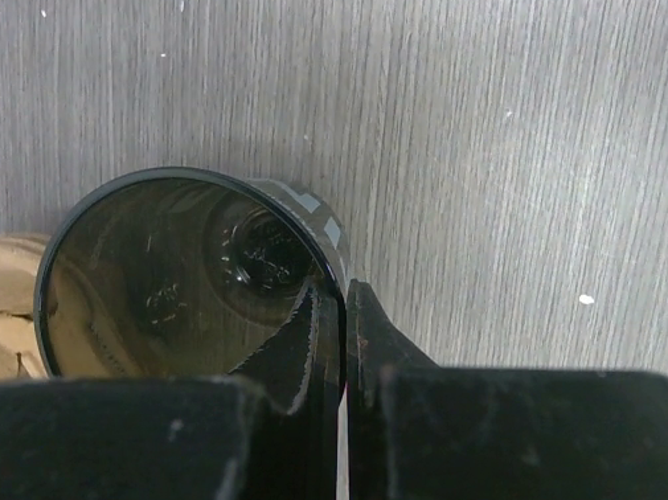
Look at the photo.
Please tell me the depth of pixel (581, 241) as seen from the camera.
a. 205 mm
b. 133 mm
a
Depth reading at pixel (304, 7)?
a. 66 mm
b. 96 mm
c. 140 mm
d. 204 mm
d
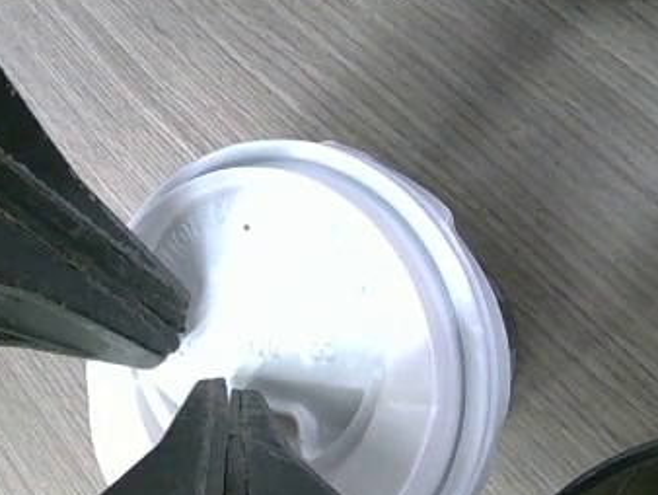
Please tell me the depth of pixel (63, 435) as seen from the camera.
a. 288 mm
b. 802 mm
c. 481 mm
a
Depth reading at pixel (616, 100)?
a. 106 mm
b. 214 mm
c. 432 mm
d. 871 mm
b
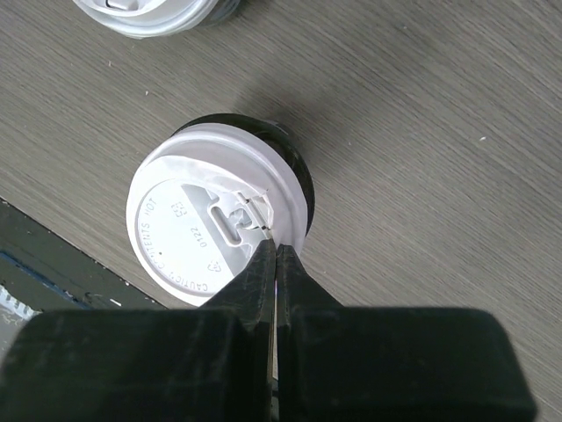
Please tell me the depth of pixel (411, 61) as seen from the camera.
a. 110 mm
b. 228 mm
b
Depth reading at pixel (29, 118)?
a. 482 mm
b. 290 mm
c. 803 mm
b
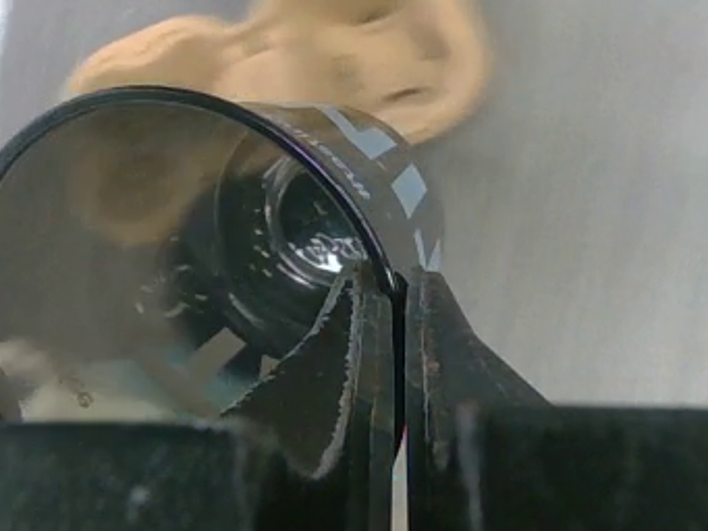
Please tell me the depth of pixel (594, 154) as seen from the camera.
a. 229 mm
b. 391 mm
b
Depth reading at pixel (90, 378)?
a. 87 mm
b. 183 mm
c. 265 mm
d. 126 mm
b
